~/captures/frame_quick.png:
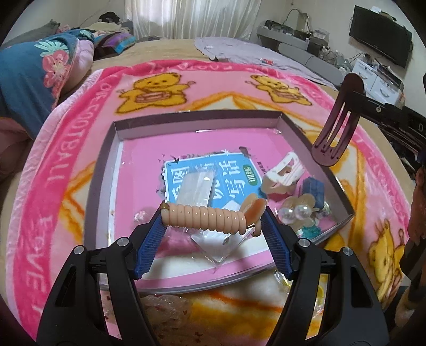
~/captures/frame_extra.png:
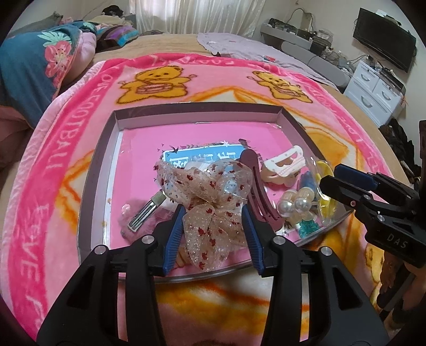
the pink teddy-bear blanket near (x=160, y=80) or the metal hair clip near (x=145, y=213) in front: The metal hair clip.
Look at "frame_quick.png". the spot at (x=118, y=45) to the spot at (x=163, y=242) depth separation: 55.6 cm.
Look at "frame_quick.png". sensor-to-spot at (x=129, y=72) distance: 40.7 cm.
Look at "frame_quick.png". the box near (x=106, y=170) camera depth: 18.2 cm.
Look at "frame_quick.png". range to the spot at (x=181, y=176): 20.5 cm.
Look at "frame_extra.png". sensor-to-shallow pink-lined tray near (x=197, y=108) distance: 25.1 cm.
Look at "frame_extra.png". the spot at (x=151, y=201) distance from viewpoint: 14.2 cm.
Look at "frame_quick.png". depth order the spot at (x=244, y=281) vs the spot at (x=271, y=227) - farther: The spot at (x=244, y=281).
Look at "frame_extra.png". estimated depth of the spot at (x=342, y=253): 15.0 cm.
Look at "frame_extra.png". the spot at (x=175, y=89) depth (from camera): 33.3 cm.
